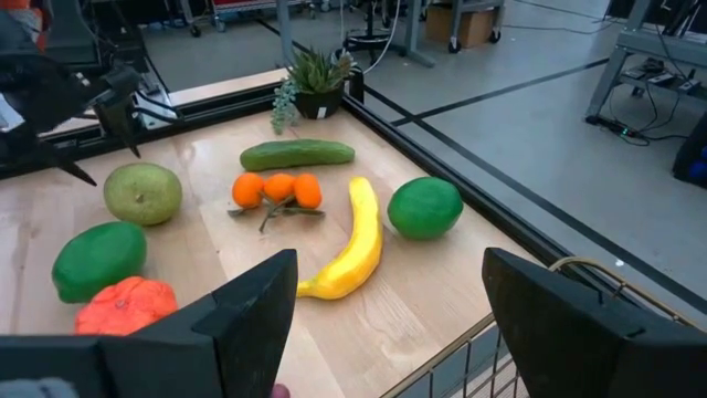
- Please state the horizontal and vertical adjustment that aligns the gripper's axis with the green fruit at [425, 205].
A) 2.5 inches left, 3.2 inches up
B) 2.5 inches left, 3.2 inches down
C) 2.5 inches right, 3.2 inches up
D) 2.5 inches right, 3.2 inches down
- D
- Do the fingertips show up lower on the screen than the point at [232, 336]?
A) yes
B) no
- B
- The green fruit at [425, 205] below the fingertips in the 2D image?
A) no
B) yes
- A
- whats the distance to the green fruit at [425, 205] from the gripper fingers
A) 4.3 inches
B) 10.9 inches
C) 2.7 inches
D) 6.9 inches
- B
